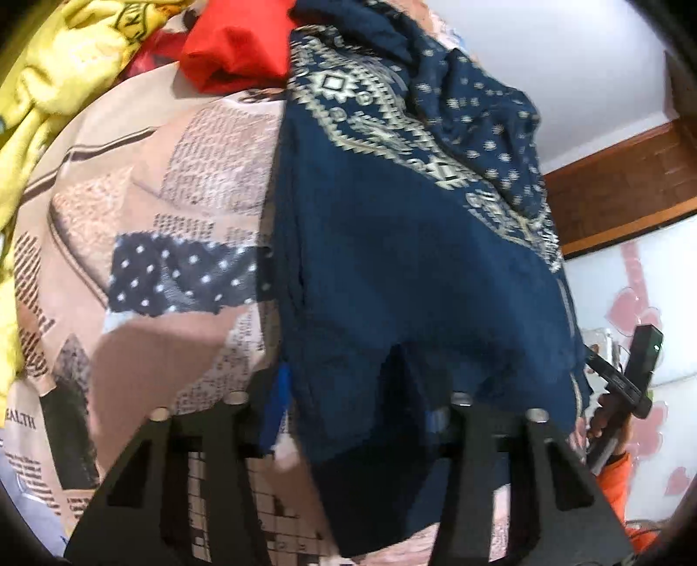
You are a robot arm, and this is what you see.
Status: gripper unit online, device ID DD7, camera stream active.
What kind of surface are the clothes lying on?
A bed-like surface with a printed cover
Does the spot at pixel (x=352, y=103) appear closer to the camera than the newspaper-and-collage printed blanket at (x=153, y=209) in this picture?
Nope.
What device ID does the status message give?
The device ID is DD7.
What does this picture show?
A gripper camera looks down at a dark blue garment with a pale patterned band, spread out on a printed cover, with other cloths around it and a second gripper at the right.
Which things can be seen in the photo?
A navy garment, a printed cover, yellow cloth, red cloth, dark gripper jaws and a hand-held black device are in view.
